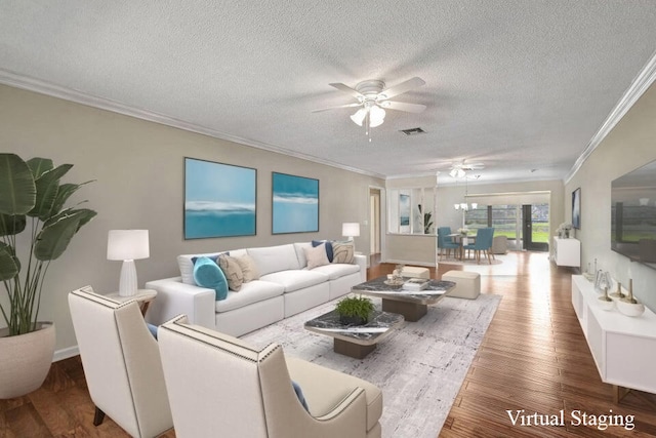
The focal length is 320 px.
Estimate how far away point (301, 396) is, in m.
1.209
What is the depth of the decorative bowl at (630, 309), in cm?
241.0
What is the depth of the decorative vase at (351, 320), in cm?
293.9
